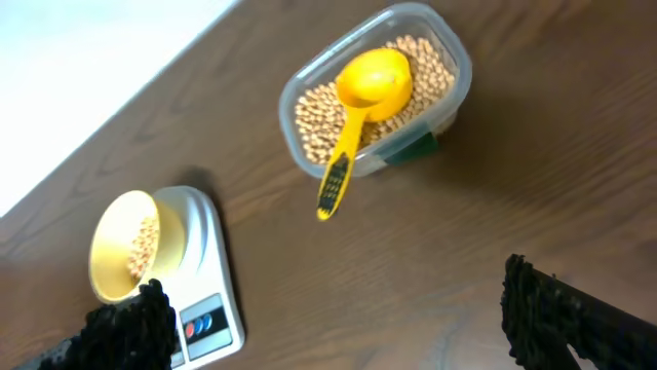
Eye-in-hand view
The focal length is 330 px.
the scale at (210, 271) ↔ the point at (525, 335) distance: 34.8 centimeters
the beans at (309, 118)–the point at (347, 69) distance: 5.6 centimeters
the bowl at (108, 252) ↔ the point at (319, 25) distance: 38.3 centimeters
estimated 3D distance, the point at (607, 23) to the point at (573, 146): 10.8 centimeters
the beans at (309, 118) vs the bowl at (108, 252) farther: The bowl
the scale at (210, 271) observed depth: 37.0 centimeters
